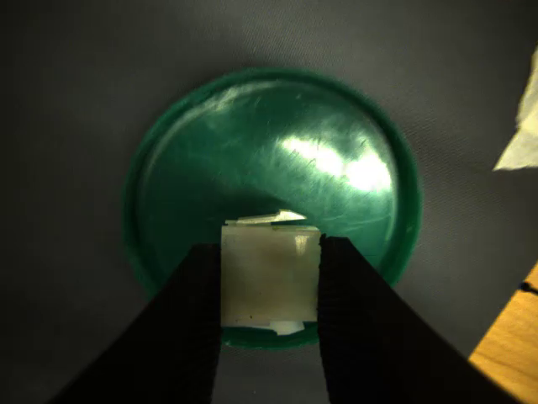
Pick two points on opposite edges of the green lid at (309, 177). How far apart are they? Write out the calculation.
Real span ≈ 9.2 cm
Edges: (125, 186), (415, 172)
Span in the image = √((415 - 125)² + (186 - 172)²) = 290 px
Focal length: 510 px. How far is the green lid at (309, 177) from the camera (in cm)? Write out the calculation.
Distance from the camera = focal length × real span / span in the image = 510 × 9.2 / 290 = 16.2 cm
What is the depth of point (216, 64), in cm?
15.5
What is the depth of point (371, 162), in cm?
16.6
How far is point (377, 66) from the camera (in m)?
0.161
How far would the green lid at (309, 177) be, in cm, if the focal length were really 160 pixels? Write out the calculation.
Distance from the camera = focal length × real span / span in the image = 160 × 9.2 / 290 = 5.1 cm
